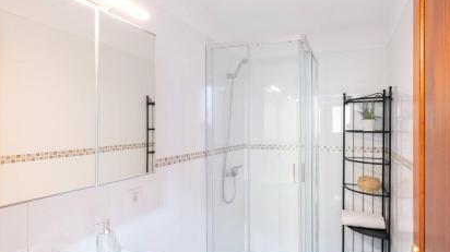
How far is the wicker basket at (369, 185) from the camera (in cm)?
254.7
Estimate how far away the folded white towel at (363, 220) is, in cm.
252.5
